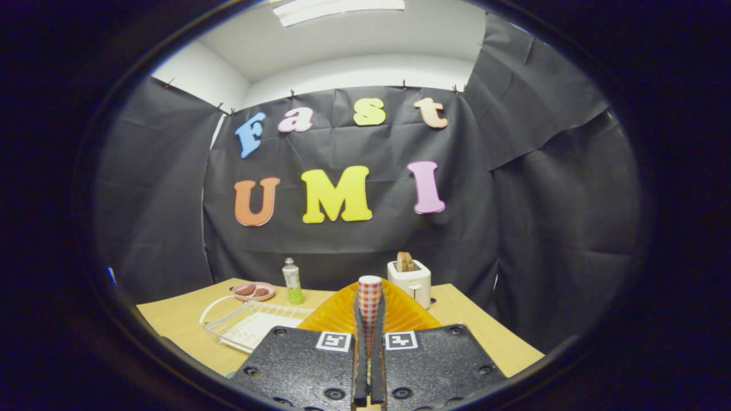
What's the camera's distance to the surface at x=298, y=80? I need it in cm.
~103.1 cm

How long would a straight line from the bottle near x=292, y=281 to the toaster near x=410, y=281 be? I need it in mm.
~413 mm

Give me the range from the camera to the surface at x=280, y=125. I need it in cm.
~90.7 cm

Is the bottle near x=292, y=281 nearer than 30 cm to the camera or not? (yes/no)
no

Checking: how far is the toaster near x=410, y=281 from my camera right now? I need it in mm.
~503 mm

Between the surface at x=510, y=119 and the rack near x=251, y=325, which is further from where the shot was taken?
the surface at x=510, y=119

